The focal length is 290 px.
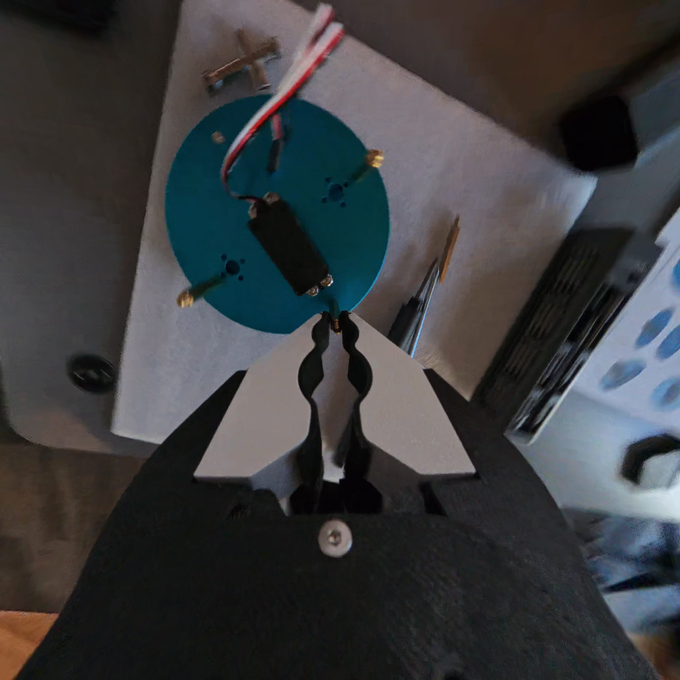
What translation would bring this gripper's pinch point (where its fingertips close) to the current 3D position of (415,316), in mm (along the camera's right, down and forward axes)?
(57, -4, 55)

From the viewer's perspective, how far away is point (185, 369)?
0.223m

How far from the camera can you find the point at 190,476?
64mm

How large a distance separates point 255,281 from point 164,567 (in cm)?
14.1

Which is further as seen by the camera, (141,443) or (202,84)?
(141,443)

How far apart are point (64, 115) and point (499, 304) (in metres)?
0.311

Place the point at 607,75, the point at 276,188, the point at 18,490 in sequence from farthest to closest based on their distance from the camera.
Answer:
the point at 18,490 → the point at 607,75 → the point at 276,188

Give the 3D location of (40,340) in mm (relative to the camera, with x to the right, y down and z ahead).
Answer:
(-219, 1, 209)

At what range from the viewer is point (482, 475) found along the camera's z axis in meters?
0.064

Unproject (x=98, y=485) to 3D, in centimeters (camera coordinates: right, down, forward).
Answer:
(-94.2, 57.0, 111.6)

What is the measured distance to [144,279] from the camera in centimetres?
19.8

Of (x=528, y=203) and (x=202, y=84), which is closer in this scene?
(x=202, y=84)

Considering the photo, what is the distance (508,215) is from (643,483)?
337 millimetres

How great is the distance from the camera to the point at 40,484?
109.4 centimetres

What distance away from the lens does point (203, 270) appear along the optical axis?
6.37 inches

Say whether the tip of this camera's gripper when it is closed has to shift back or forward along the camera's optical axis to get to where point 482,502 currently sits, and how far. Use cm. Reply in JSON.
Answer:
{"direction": "back", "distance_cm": 9.4}

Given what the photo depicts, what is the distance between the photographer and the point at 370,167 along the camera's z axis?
15.0cm

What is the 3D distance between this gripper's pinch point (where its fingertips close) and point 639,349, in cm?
28.9

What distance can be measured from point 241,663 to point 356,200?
16.8 cm

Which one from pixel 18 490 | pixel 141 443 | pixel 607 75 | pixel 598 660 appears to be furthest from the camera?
pixel 18 490

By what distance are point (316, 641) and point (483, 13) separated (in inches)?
10.99

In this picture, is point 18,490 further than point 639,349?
Yes

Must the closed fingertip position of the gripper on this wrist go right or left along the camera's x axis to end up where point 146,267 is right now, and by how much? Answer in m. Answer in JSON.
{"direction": "left", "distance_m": 0.131}

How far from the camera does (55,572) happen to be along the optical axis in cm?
125.4

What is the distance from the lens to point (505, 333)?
0.778 feet

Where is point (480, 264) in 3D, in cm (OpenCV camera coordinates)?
(10.6, -5.7, 21.5)

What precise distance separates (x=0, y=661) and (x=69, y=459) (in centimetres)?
140.1
